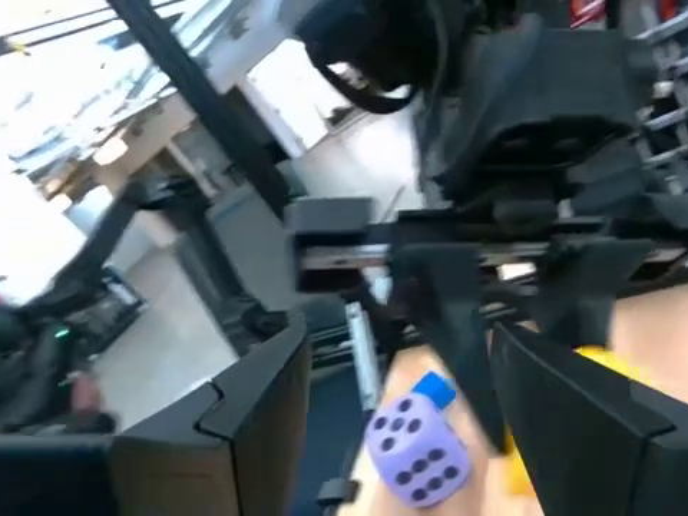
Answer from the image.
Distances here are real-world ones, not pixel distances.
The estimated distance from the spot at pixel x=499, y=151 to the spot at pixel x=366, y=263 is 2.8 inches.
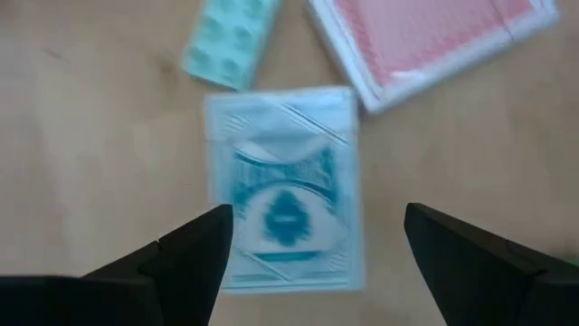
The estimated distance from the spot at pixel x=491, y=16 to the spot at pixel x=427, y=176 is 3.0 inches.
